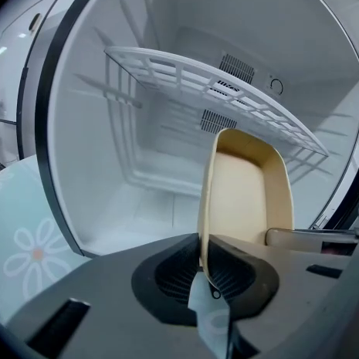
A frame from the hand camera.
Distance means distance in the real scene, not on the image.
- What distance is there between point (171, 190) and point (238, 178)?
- 17.9 centimetres
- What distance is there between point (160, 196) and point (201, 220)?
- 17.0 centimetres
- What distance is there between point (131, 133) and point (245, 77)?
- 28.8 centimetres
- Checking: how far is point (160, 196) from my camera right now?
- 26.5 centimetres
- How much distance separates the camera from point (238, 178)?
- 14.8 centimetres
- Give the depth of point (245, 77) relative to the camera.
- 19.1 centimetres
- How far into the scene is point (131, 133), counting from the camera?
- 22.0 centimetres
